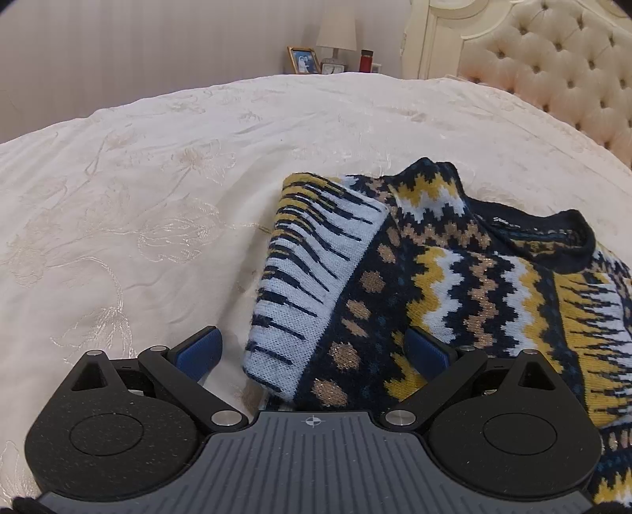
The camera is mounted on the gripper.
The cream embroidered bed at (158, 190) is at a depth of 7 in.
The z-distance from the camera to the navy ribbed neckline at (553, 233) is 8 in.
Checking the surface at (458, 463) against the surface at (303, 271), the farther from the camera turns out to be the surface at (303, 271).
Relative to the camera, the small knitted sweater at (454, 285) sits at a depth of 6 in.
